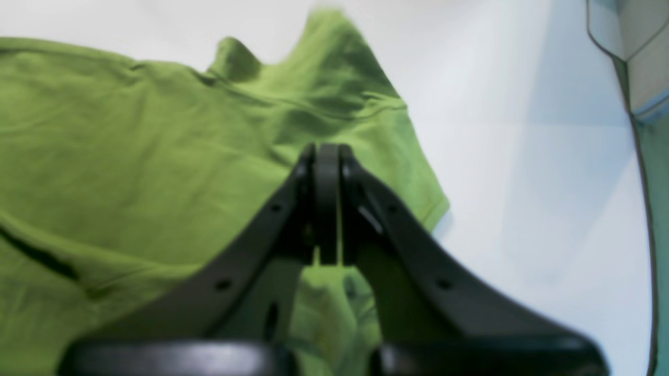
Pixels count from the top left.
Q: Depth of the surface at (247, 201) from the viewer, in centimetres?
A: about 20.8 cm
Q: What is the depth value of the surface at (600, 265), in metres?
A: about 0.254 m
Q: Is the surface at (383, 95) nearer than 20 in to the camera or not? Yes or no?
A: yes
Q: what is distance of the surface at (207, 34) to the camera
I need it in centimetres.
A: about 25.5 cm
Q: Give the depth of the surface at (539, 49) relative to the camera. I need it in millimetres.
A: about 350 mm
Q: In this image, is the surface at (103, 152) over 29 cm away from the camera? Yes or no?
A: no
